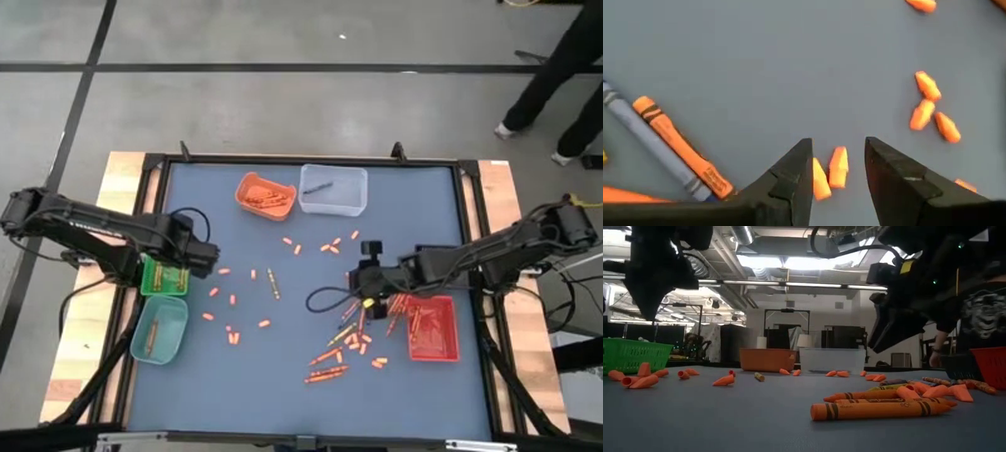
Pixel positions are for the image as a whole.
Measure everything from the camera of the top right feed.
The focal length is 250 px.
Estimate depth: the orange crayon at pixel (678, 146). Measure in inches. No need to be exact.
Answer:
5 in
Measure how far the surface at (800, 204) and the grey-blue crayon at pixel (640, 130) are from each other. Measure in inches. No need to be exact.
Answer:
4 in
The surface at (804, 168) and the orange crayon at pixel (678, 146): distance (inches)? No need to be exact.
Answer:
3 in
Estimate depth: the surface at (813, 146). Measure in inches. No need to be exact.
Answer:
6 in
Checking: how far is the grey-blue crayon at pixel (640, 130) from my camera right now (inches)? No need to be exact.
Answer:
5 in
